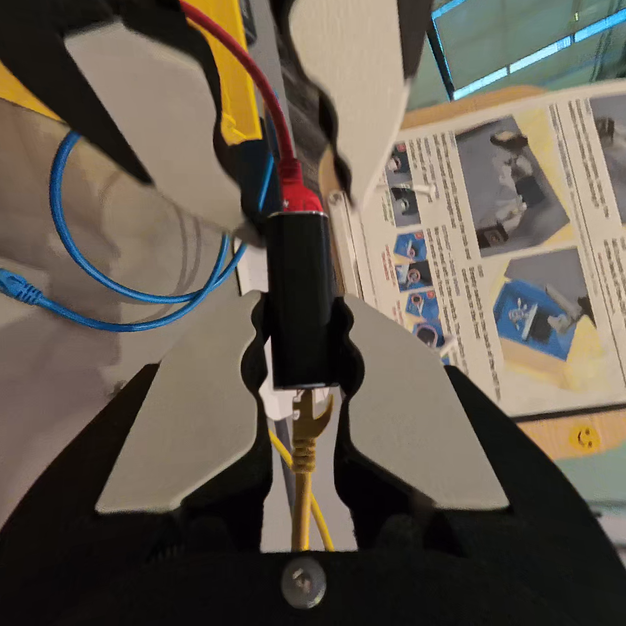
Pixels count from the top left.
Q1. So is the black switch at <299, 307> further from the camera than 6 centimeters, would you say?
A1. yep

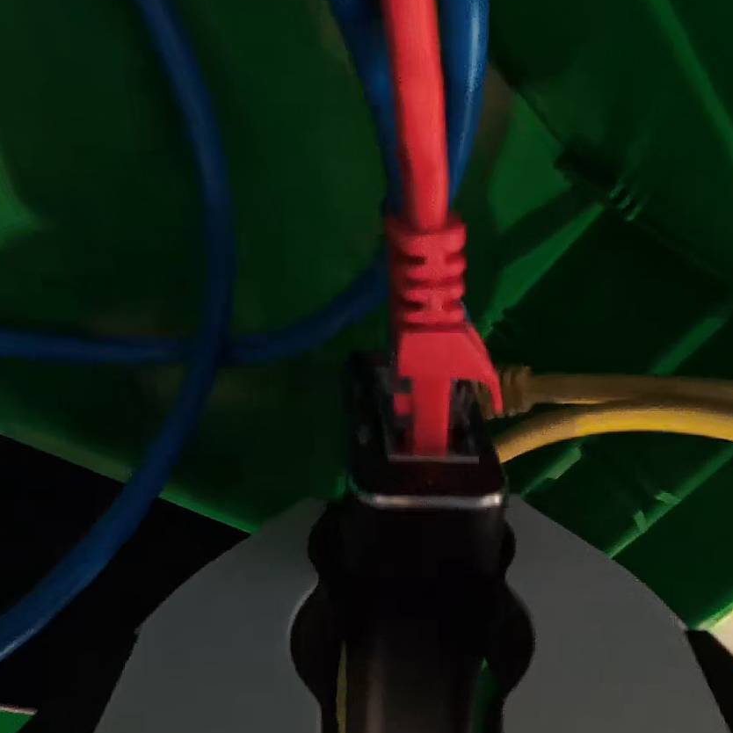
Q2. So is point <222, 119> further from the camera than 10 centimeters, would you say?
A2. yep

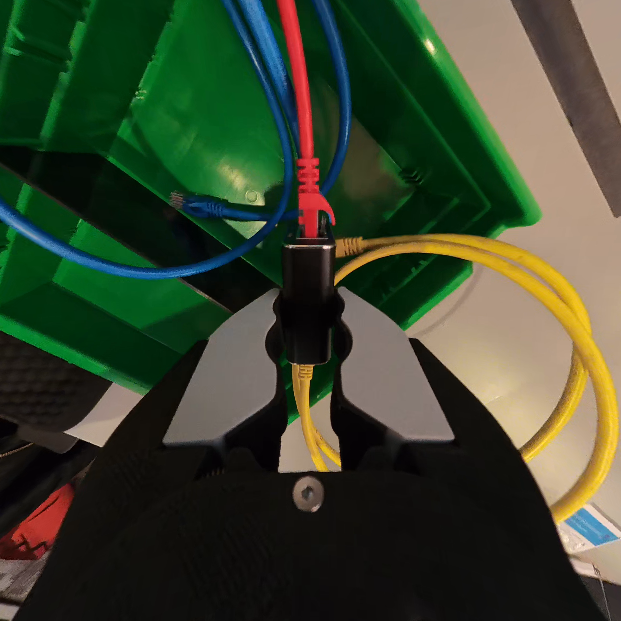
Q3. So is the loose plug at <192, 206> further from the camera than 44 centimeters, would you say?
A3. nope

